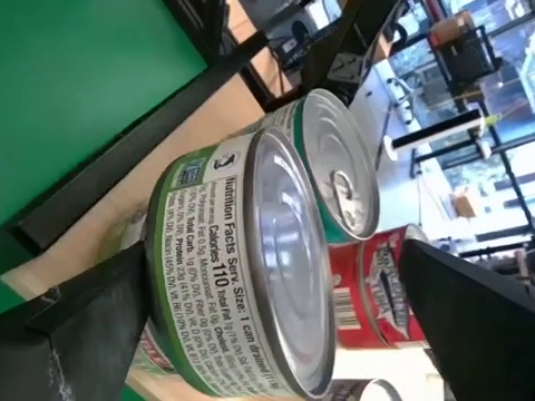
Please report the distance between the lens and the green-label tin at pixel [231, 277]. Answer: It's about 9.0 centimeters away.
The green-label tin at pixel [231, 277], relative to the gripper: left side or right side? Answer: The answer is left.
